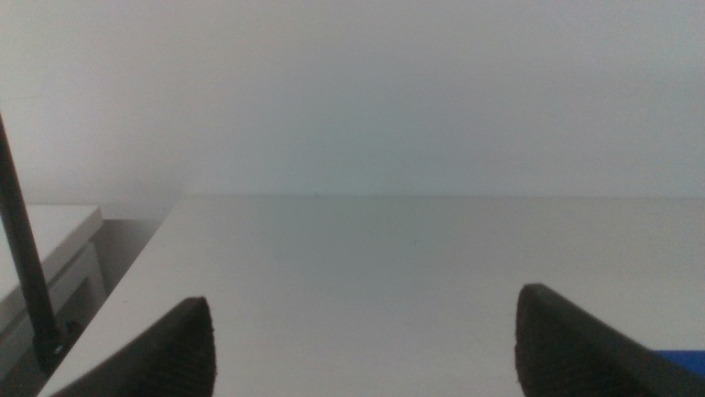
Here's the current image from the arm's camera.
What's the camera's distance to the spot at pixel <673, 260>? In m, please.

The camera is separated from the spot at pixel <673, 260> by 0.537 m.

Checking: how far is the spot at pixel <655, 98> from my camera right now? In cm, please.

The depth of the spot at pixel <655, 98> is 63.1 cm.

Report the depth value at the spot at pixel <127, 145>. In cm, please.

Looking through the camera, the spot at pixel <127, 145> is about 66.2 cm away.

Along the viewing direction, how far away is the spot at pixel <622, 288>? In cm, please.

The spot at pixel <622, 288> appears at a camera distance of 49.0 cm.

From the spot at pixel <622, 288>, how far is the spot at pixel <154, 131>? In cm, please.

Straight-line distance, the spot at pixel <622, 288> to the spot at pixel <154, 131>: 57.5 cm.

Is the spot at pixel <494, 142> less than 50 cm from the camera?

nope

